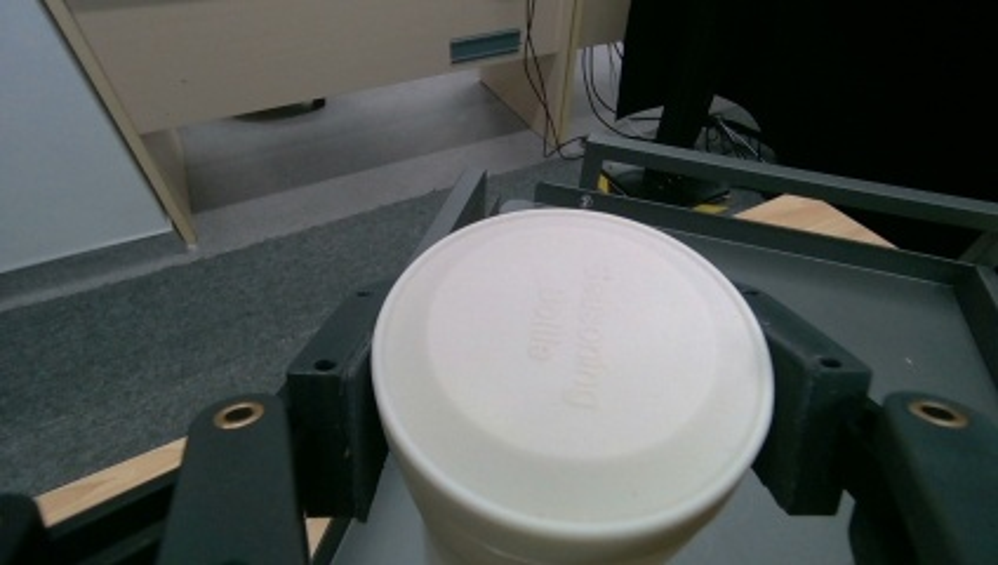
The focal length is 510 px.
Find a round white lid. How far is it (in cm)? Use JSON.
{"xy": [575, 373], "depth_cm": 6.8}
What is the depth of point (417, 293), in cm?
7.8
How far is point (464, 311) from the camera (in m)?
0.07
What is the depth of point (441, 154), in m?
1.81
